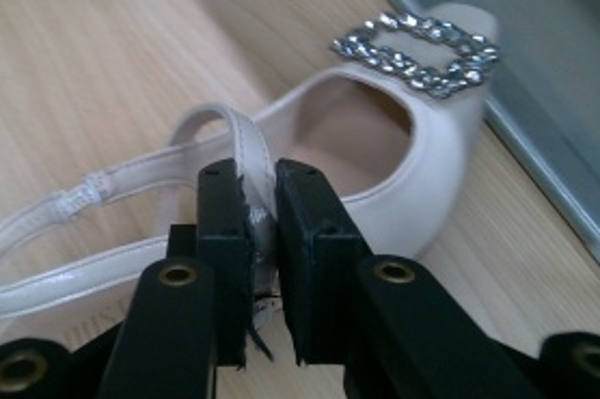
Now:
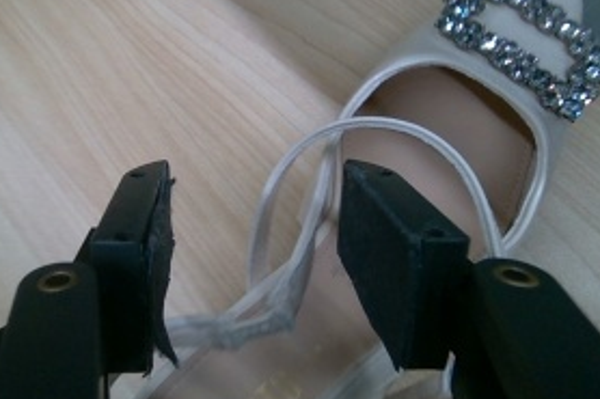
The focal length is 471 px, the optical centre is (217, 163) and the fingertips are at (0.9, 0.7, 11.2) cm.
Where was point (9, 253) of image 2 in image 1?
out of view
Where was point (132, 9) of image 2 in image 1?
[129, 18]
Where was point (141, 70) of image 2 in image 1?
[128, 75]
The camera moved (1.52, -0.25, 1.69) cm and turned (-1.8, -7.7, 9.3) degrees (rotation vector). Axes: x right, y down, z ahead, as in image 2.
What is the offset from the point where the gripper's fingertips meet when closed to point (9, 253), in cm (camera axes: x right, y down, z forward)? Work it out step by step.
Same point in image 1: out of view, so can't triangulate
Estimated depth: about 20.3 cm
Right of the camera = (x - centre x) * depth / focal length = (9 - 217) * 20.3 / 471 = -9.0 cm
Down from the camera = (y - centre y) * depth / focal length = (253 - 163) * 20.3 / 471 = 3.9 cm
Offset = (right, down, depth) - fingertips = (-9.0, 3.9, 20.3) - (0.9, 0.7, 11.2) = (-9.9, 3.2, 9.1) cm
Between the fingers? no
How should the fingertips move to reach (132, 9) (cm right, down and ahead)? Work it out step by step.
Same point in image 1: (129, 18)
Lens distortion: small
Without the rotation = (129, 18) rotated by (1.8, 7.7, -9.3) degrees = (169, 16)
Shift in x = 169 - 132 = 37 px
Pixels from centre = 169 - 217 = -48 px
Depth = (focal length * move right - pixels from centre * move ahead) / shift = (471 * 1.52 - (-48) * 1.69) / 37 = (715.92 - (-81.12)) / 37 = 797.04 / 37 = 21.5 cm
Right of the camera = (x - centre x) * depth / focal length = (132 - 217) * 21.5 / 471 = -3.9 cm
Down from the camera = (y - centre y) * depth / focal length = (9 - 163) * 21.5 / 471 = -7.0 cm
Offset = (right, down, depth) - fingertips = (-3.9, -7.0, 21.5) - (0.9, 0.7, 11.2) = (-4.8, -7.7, 10.3) cm
Between the fingers? no
